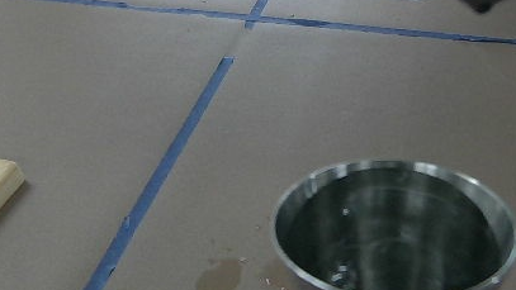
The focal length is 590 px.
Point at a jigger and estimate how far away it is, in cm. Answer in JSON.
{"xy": [399, 250], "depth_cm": 13.3}
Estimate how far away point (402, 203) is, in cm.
13.3
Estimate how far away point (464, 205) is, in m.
0.126
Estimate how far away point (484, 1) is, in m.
0.154
